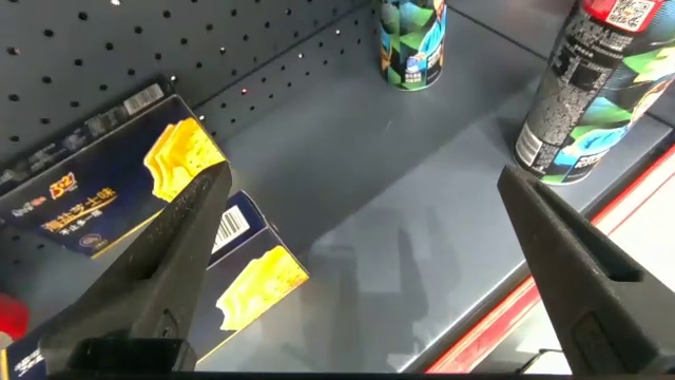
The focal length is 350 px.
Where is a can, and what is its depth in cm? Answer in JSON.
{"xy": [610, 69], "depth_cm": 20.0}
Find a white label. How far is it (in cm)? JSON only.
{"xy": [151, 94], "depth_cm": 27.4}
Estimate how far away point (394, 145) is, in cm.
34.1
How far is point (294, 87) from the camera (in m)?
0.39
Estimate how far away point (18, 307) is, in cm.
30.0
